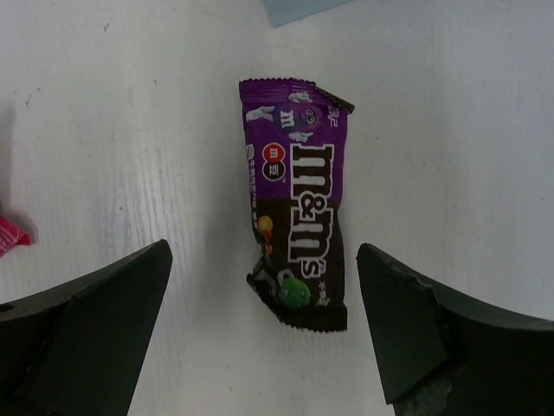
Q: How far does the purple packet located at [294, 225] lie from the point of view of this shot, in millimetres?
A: Approx. 170 millimetres
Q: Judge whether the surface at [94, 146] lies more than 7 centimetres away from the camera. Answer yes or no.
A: Yes
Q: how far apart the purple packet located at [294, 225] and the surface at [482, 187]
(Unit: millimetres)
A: Approx. 118 millimetres
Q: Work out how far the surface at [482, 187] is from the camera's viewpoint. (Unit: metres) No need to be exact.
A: Approx. 0.20 metres
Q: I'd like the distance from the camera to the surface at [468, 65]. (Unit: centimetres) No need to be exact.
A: Approx. 19 centimetres
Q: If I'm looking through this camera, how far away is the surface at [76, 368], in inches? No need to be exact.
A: Approx. 3 inches
